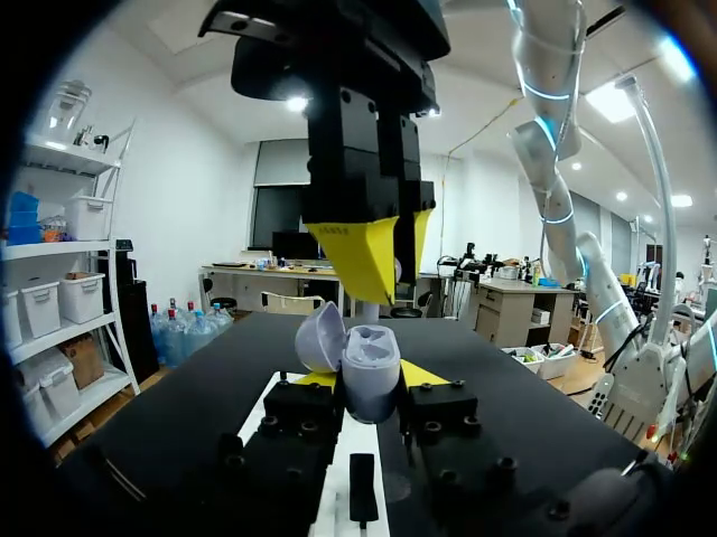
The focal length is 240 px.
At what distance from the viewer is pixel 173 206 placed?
1604mm

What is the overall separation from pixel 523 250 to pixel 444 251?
1227 millimetres

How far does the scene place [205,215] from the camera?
7.099ft

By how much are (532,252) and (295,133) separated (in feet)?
12.043

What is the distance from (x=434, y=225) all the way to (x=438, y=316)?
45.09 inches

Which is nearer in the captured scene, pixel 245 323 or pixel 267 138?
pixel 245 323

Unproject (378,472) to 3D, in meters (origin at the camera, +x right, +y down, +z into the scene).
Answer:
(0.008, 0.195, 0.169)

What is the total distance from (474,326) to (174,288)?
114.88 inches

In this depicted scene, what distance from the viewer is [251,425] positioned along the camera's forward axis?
0.210 m

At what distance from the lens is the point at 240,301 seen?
106.37 inches

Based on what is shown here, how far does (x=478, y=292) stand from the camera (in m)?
1.999

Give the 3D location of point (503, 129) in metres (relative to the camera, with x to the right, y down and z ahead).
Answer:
(1.488, -1.601, 1.946)

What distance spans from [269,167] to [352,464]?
3389mm

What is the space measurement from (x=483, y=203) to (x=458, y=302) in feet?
4.446

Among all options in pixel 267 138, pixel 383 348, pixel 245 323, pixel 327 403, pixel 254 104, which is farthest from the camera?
pixel 267 138

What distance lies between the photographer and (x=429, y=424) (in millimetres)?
66

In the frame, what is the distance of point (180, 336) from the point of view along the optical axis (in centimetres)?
123.7

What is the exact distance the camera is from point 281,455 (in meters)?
0.051

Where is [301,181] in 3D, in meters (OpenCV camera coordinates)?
(-0.884, -1.199, 2.845)

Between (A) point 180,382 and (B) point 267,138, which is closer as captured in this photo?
(A) point 180,382

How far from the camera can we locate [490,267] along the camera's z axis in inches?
78.10

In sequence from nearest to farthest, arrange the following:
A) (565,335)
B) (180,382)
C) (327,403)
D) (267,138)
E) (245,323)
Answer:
(327,403) < (180,382) < (245,323) < (565,335) < (267,138)

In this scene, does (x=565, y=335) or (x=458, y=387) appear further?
(x=565, y=335)
